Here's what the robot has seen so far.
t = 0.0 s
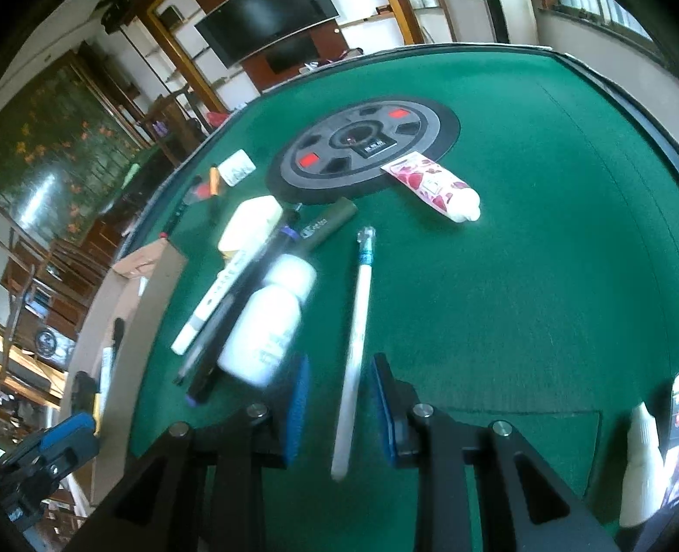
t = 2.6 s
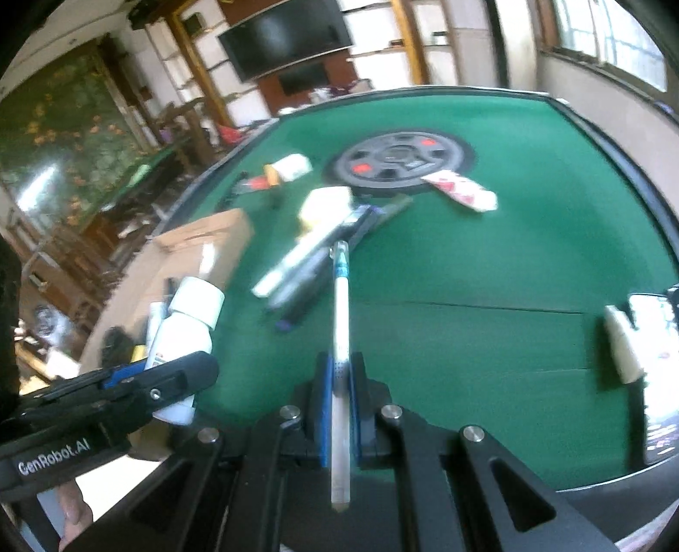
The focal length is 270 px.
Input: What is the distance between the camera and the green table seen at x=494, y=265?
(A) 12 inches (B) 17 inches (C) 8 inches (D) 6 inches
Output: C
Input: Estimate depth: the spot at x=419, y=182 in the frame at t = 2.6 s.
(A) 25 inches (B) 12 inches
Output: B
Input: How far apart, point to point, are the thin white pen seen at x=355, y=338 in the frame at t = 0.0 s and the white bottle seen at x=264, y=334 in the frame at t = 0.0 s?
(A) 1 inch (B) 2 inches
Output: B
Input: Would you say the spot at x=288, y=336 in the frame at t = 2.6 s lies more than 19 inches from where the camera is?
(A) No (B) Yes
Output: A
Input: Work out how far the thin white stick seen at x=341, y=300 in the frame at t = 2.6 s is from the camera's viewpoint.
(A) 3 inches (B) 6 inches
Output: B
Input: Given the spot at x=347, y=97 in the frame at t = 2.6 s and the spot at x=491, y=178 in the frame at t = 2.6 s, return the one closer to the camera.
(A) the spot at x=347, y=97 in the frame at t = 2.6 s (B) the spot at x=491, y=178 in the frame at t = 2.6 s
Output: B
